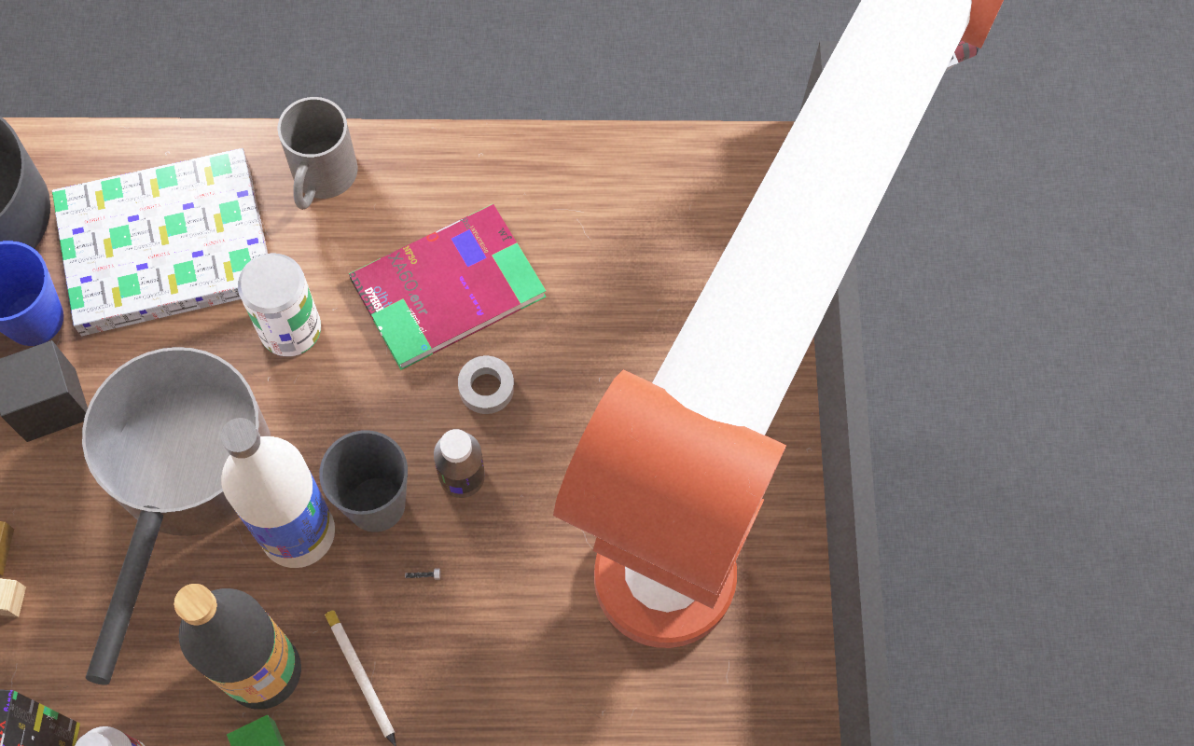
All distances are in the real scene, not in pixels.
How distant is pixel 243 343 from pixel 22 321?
0.221 metres

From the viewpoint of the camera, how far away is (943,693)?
2331 millimetres

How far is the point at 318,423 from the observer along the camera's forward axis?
157.2 centimetres

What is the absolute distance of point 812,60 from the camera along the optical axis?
274.1cm

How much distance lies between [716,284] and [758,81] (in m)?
1.770

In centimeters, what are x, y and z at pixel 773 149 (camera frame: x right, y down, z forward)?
(20.0, -25.2, 170.4)

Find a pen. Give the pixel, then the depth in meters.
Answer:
(361, 676), 1.468 meters

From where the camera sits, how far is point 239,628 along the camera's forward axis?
4.163ft

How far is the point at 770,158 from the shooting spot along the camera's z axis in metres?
1.699

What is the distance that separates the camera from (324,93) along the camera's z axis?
269.1cm

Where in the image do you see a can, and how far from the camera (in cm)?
(280, 304), 148.7 cm

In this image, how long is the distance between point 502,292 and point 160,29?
1418 millimetres

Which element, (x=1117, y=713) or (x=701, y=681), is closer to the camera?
(x=701, y=681)

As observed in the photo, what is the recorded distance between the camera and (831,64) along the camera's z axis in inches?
44.49

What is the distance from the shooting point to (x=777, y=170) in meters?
1.077

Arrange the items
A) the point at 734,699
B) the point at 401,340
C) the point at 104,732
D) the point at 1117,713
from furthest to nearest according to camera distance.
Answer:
the point at 1117,713 > the point at 401,340 > the point at 734,699 > the point at 104,732

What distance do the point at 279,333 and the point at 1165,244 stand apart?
1.713 meters

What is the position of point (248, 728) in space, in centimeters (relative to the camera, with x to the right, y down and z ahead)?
(-32.7, 33.4, 141.7)
